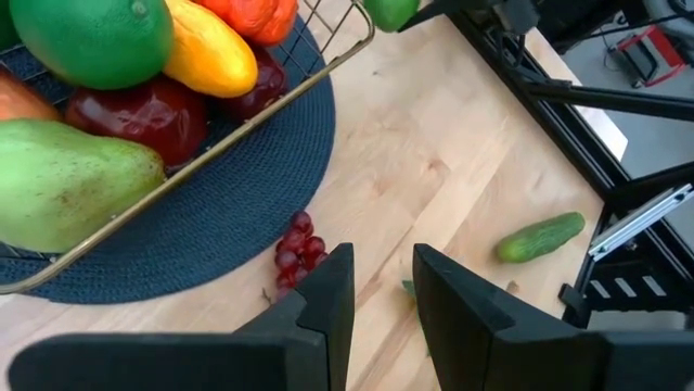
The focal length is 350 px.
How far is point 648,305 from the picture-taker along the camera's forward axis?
2.000ft

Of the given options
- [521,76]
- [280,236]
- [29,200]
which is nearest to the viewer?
[29,200]

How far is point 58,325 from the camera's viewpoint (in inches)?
9.29

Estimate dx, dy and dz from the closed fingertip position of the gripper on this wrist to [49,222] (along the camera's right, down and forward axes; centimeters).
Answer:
(-15.8, -0.8, 6.2)

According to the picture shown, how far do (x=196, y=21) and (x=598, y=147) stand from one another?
1.966ft

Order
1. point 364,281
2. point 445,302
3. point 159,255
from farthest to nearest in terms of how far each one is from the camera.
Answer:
point 364,281 > point 159,255 > point 445,302

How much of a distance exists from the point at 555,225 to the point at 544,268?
0.060 meters

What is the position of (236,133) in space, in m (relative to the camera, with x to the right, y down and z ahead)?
(-0.064, -0.037, 0.198)

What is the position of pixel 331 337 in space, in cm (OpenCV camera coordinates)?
(-0.3, 2.5, 6.3)

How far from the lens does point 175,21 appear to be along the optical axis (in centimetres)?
22.1

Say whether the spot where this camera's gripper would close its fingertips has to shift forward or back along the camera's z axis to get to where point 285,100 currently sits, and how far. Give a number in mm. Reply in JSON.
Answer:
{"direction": "forward", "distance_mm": 109}

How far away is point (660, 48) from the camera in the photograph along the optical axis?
238.1 cm

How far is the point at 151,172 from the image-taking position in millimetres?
204

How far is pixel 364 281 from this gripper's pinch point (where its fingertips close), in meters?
0.241

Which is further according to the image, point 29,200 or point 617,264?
point 617,264

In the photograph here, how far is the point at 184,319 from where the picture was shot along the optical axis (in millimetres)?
269

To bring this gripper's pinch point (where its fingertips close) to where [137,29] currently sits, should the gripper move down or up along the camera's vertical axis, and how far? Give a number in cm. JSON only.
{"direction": "up", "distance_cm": 10.3}

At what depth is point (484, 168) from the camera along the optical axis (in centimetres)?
45.9

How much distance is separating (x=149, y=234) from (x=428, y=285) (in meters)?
0.256

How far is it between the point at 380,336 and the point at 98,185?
0.259 meters

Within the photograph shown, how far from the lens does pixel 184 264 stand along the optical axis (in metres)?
0.278

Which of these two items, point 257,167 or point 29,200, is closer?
point 29,200

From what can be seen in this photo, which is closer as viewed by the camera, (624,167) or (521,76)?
(521,76)

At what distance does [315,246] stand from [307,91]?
174 millimetres

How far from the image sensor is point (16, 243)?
17.4 centimetres

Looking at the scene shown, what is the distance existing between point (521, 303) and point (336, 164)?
0.308 metres

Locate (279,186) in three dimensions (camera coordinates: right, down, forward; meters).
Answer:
(-0.066, -0.012, 0.330)
